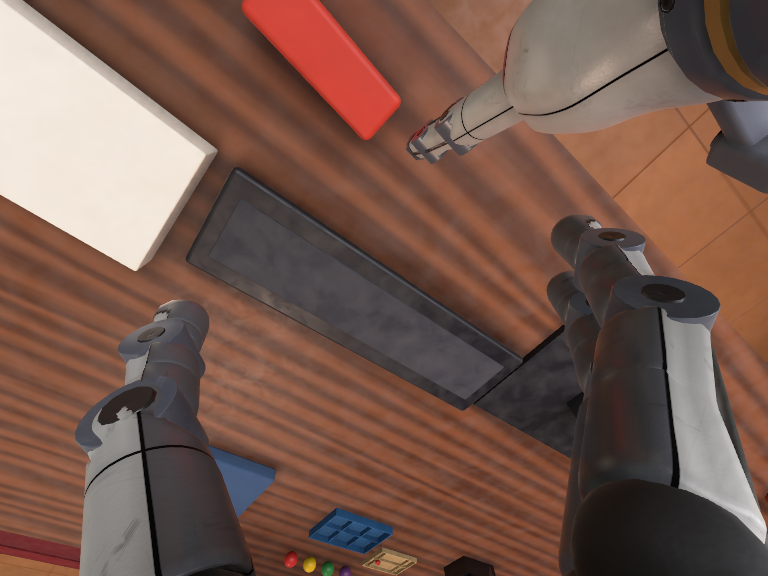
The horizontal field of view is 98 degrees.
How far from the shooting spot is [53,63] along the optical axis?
0.336 meters

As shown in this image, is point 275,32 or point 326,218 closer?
point 275,32

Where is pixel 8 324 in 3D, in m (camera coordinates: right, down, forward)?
(-0.597, 0.058, 0.528)

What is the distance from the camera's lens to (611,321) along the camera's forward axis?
0.223ft

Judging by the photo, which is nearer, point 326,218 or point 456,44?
point 456,44

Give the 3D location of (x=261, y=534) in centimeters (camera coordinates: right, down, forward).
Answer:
(-32.6, 65.6, 88.4)

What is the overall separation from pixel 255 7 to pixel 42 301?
20.97 inches

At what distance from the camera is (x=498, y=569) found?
1.064 metres

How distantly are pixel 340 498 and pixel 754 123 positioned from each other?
940mm

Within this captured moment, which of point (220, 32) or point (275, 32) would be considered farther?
point (220, 32)

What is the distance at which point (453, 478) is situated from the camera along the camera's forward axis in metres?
0.801

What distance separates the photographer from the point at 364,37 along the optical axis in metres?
0.370

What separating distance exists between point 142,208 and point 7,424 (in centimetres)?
60.0

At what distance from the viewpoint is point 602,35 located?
0.083m

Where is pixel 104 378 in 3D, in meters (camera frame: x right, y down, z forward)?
(-0.499, 0.161, 0.593)

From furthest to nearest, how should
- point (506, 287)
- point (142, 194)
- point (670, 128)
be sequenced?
point (670, 128) > point (506, 287) > point (142, 194)

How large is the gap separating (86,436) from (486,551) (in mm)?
1256

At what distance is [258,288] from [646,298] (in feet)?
1.582

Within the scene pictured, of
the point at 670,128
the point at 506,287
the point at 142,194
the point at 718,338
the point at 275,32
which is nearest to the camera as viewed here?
the point at 275,32

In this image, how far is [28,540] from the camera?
7.211 ft

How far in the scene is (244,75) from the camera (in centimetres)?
38.2

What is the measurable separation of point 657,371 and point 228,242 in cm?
47.6

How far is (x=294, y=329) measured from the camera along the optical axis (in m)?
0.561
